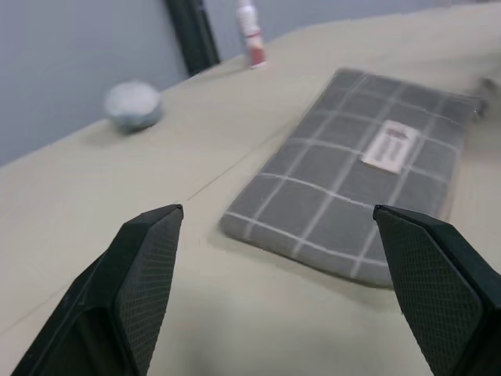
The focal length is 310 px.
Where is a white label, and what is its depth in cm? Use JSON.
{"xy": [388, 150], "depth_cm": 21.6}
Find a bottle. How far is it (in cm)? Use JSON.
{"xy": [247, 13], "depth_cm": 55.7}
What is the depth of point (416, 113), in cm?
24.1
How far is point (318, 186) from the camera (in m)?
0.206
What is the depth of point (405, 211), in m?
0.092
